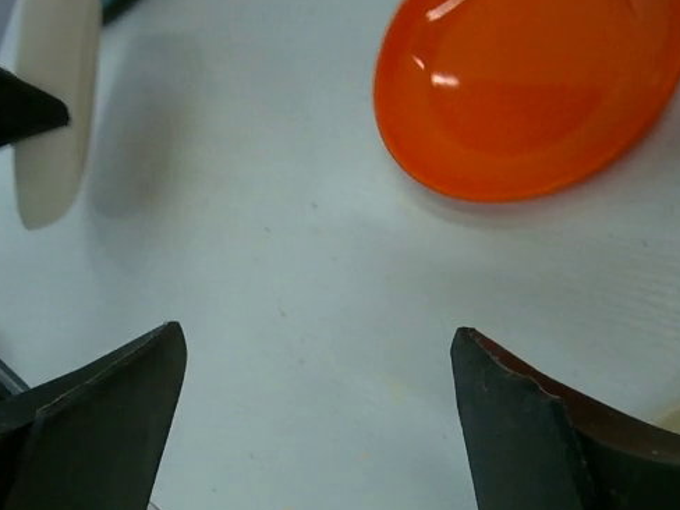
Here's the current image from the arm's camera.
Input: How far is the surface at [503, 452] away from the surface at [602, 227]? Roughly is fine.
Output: Straight line: 0.16 meters.
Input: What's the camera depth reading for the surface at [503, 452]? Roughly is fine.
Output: The surface at [503, 452] sits about 0.11 meters away.
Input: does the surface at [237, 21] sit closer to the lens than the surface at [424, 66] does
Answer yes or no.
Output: No
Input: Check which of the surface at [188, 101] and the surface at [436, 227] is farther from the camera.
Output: Farther: the surface at [188, 101]
